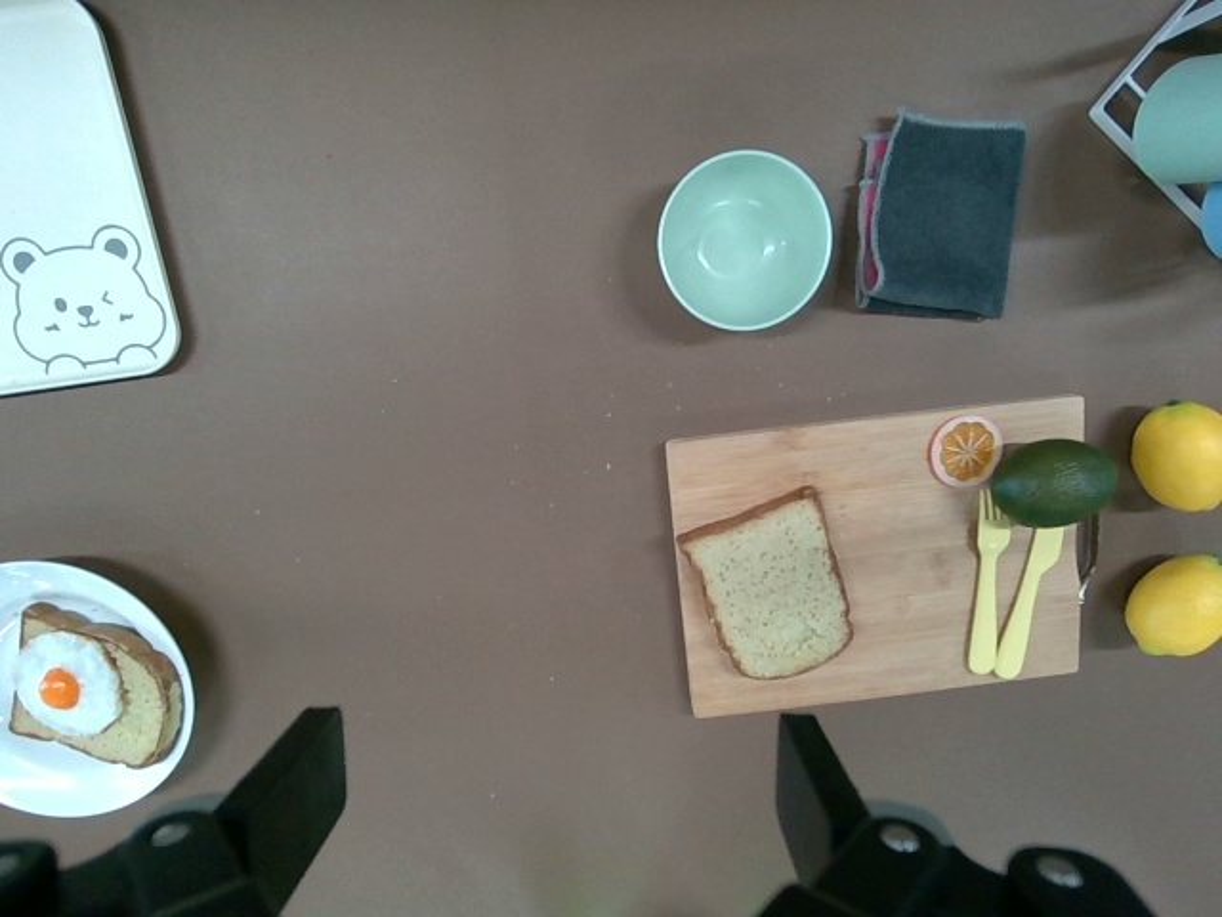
(1) To bring the egg slice @ (69, 686) into the middle of the view after focusing on the bread slice @ (766, 564), should I tell the operator to pan right or left?
Solution: Left
(2) Which direction, right or left as seen in the image, should the egg slice @ (69, 686) be nudged to get it closer to the bread slice @ (766, 564)?
Solution: Right
(3) To slide the plate @ (48, 778) away from the centre of the photo, which side of it should I push, left or right?
Solution: Right
